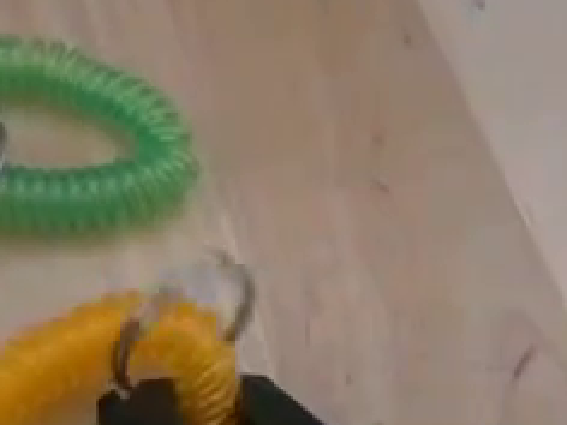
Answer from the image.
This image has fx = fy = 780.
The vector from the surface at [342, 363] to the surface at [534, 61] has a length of 6.4 centimetres.
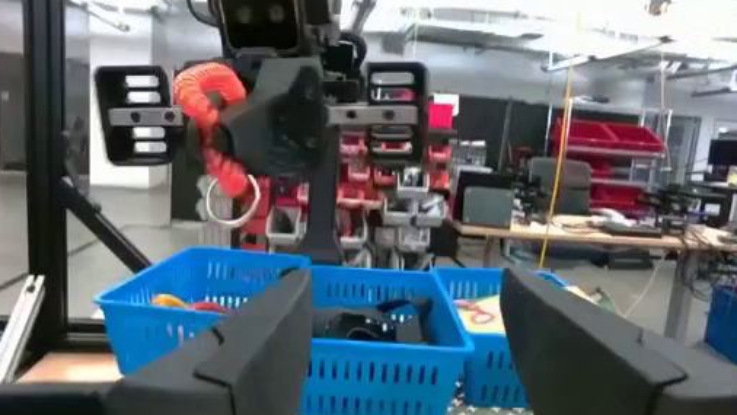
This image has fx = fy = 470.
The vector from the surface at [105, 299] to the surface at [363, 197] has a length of 202.8 centimetres.
